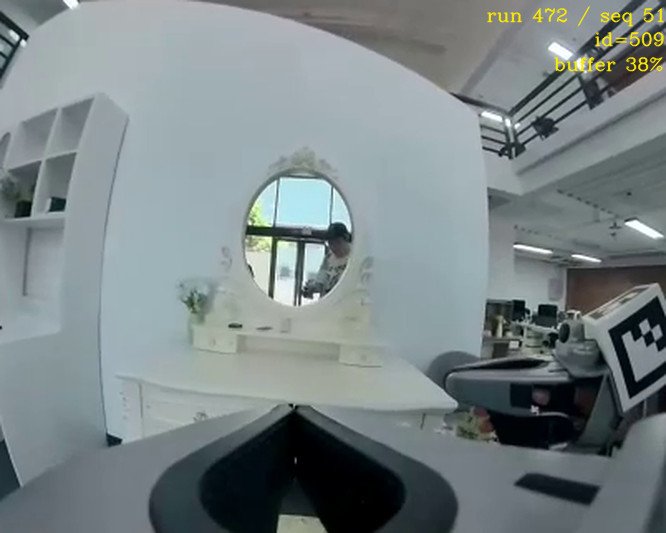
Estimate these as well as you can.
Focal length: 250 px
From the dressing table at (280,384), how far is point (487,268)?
107.4 cm

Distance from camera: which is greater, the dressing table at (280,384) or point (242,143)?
point (242,143)

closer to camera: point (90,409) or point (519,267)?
point (90,409)

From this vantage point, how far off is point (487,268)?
114.3 cm

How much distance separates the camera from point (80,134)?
71.7 cm

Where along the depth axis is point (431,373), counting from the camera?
105.0 cm

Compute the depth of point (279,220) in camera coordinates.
101.6 cm

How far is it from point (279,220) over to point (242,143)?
40.1 cm

